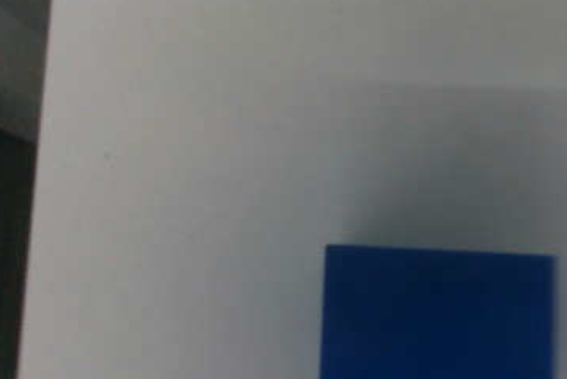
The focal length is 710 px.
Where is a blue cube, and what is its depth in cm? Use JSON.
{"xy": [437, 331], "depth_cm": 16.2}
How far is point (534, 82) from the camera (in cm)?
20.4
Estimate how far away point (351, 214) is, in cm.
20.1
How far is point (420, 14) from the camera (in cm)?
20.6
